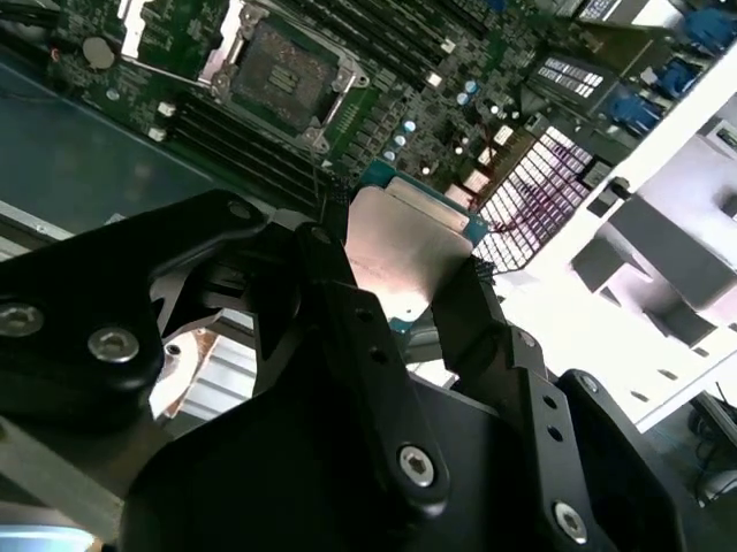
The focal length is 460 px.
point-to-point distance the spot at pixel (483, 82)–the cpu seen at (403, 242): 22.5 centimetres
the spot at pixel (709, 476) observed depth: 200.2 centimetres
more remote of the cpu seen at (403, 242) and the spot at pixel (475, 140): the spot at pixel (475, 140)
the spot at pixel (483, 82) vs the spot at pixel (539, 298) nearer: the spot at pixel (483, 82)
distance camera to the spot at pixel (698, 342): 41.2 centimetres
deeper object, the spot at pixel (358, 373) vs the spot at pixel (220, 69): the spot at pixel (220, 69)
